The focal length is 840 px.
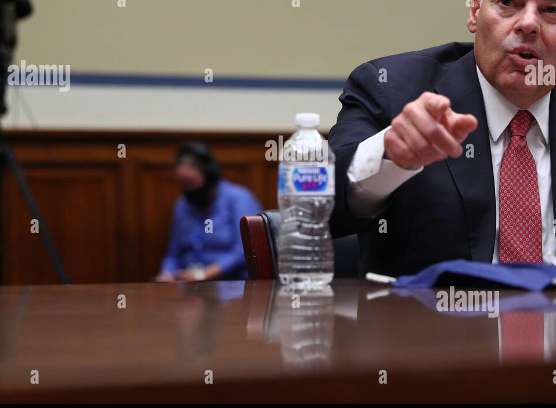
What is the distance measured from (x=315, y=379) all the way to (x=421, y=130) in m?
0.72

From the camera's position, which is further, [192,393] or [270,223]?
[270,223]

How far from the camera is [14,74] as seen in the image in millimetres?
4364

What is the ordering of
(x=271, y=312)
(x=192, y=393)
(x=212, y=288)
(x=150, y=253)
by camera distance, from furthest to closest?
(x=150, y=253)
(x=212, y=288)
(x=271, y=312)
(x=192, y=393)

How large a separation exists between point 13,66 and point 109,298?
360 cm

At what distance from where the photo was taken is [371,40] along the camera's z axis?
4.69 meters

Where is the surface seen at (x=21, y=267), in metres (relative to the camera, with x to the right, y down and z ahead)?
(-1.30, 0.32, 4.30)

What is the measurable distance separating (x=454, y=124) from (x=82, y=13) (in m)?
3.70

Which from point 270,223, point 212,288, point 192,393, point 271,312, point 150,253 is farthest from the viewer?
point 150,253

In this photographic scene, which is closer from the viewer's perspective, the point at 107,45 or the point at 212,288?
the point at 212,288

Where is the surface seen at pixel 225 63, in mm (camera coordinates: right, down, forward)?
(-289, -776, 4611)

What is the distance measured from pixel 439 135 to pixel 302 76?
3.64 meters

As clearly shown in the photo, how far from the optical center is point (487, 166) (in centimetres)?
152

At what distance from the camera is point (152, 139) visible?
439 centimetres

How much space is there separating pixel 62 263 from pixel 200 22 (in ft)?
4.87

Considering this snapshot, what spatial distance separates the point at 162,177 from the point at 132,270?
51 cm

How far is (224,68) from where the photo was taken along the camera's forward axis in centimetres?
462

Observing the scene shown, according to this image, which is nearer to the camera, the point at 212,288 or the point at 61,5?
the point at 212,288

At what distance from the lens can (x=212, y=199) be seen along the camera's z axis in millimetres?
4232

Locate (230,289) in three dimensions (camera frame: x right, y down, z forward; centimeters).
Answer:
(-6, 12, 115)

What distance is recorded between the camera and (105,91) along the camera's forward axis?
4.48 m

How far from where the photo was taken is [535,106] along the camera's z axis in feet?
5.49

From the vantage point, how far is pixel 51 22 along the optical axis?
4.45m
